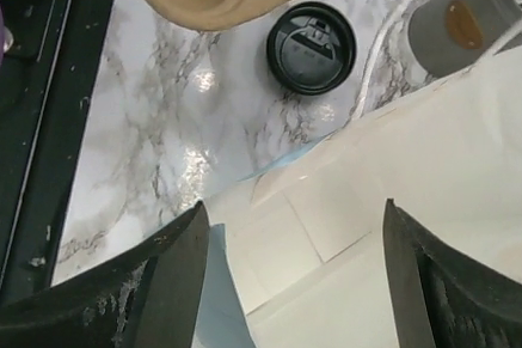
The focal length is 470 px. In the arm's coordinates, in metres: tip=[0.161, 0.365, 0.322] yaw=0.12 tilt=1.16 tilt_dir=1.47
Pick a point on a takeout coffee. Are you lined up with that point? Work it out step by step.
Takeout coffee: at (311, 50)
Where the gripper would land, going straight down: (158, 252)
Error right in the picture ~ 0.136 m
Error up in the picture ~ 0.206 m
Picture right, in the arm's axes = (cos(yaw), sin(yaw)) = (cos(0.12), sin(0.12)) = (0.993, 0.120)
Picture up, in the arm's axes = (-sin(yaw), cos(yaw)) = (-0.120, 0.993)
Move = error right * picture right + error up * picture up = 0.136 * (0.993, 0.120) + 0.206 * (-0.120, 0.993) = (0.110, 0.221) m
Goal = tip + move = (0.161, 0.365) + (0.110, 0.221) = (0.271, 0.586) m
Length of the move = sqrt(0.110**2 + 0.221**2) = 0.247 m
Lined up (within 0.02 m)? 0.247 >= 0.02, so no
